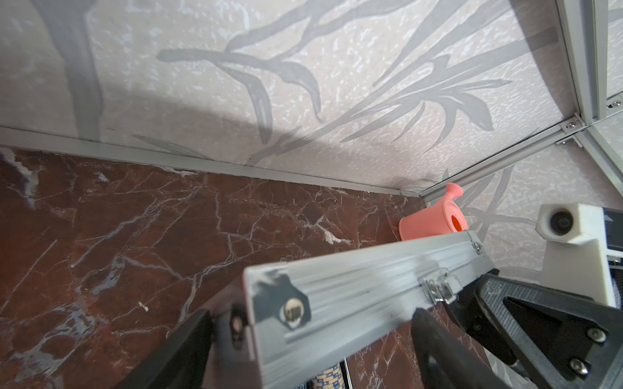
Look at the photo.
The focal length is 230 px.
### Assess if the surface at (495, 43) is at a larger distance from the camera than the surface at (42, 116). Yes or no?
yes

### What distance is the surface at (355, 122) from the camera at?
37.3 centimeters

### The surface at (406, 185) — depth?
68.5 centimeters

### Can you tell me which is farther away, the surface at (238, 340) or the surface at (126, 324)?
the surface at (126, 324)

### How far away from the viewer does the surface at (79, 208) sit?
23.2 centimeters

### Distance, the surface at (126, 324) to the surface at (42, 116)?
22.3 centimeters

